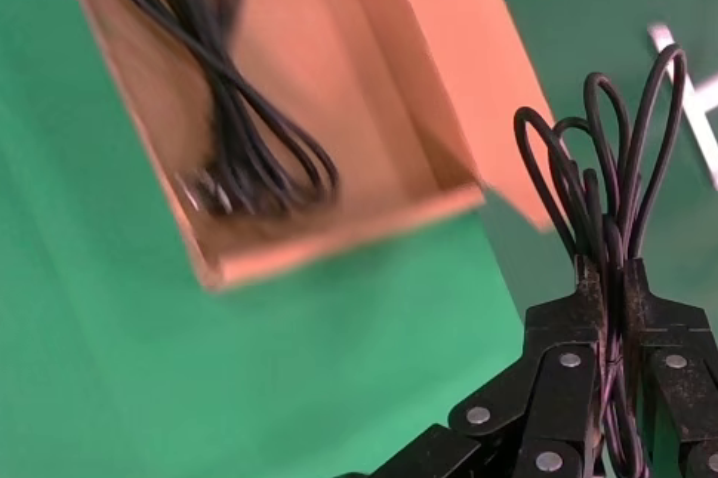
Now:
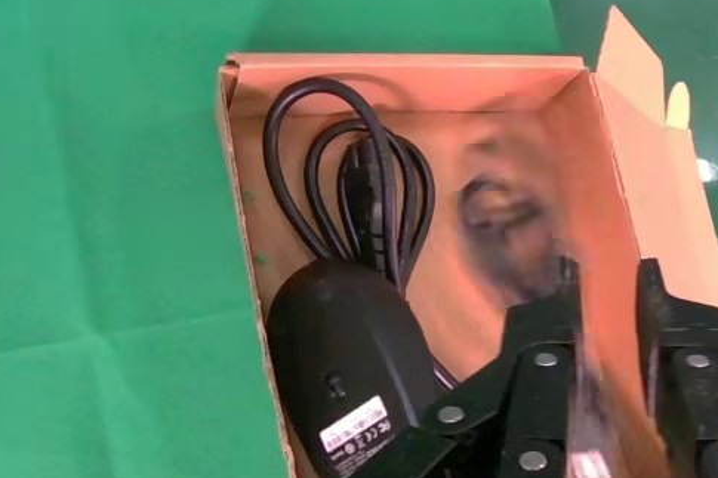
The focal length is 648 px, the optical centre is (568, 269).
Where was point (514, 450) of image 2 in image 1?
on the gripper
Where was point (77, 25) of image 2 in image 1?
out of view
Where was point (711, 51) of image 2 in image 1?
out of view
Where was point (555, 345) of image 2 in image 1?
on the gripper
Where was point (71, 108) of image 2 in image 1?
out of view
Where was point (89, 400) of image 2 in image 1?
out of view
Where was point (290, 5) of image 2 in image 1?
out of view
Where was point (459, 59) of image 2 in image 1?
out of view
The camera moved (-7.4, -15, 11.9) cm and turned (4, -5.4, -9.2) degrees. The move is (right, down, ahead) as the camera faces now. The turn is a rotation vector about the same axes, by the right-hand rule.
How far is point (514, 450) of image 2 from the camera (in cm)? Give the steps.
Same point in image 1: it moves with the camera, so can't triangulate
Estimated depth ≈ 8.9 cm
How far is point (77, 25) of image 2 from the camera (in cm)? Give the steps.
Same point in image 1: out of view, so can't triangulate
Estimated depth ≈ 26.5 cm
